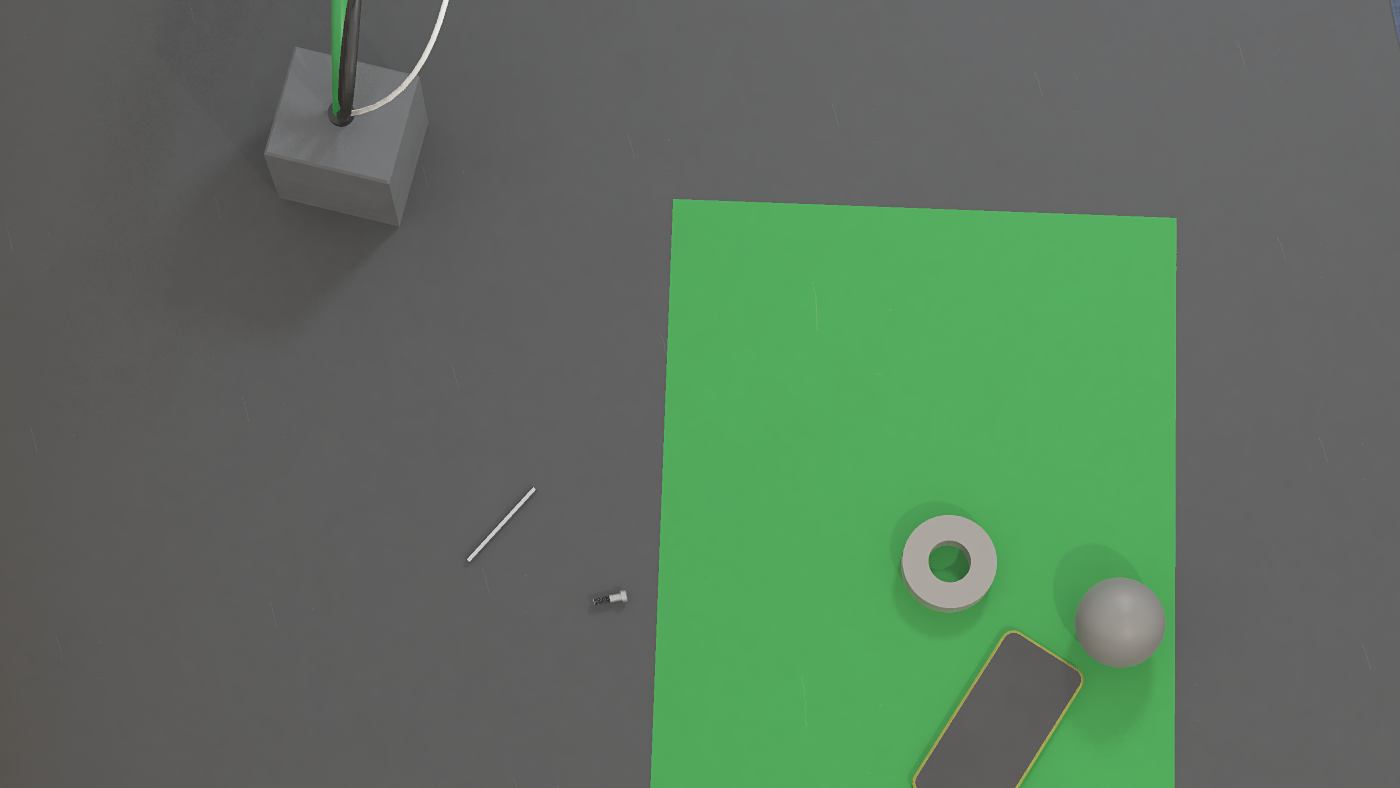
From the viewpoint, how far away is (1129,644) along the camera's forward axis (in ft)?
8.457

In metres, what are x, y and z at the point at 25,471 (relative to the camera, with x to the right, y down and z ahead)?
(-0.508, 0.058, 2.658)

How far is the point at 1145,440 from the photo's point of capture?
2675 mm

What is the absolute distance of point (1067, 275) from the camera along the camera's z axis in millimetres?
2705

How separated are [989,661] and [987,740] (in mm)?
59

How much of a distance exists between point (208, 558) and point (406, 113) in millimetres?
366

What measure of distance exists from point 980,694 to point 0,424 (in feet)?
2.511

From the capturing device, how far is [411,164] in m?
2.689

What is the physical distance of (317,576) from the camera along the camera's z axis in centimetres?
264.2

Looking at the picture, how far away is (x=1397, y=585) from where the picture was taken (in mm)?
2652

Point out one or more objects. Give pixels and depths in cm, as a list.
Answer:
- bolt (612,598): 263.3 cm
- ball (1120,622): 257.5 cm

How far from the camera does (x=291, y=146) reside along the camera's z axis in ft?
8.534

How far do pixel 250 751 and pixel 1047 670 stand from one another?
1.950 ft

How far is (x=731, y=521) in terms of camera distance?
2.656 metres

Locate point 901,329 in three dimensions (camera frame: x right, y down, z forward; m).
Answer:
(0.154, -0.049, 2.693)
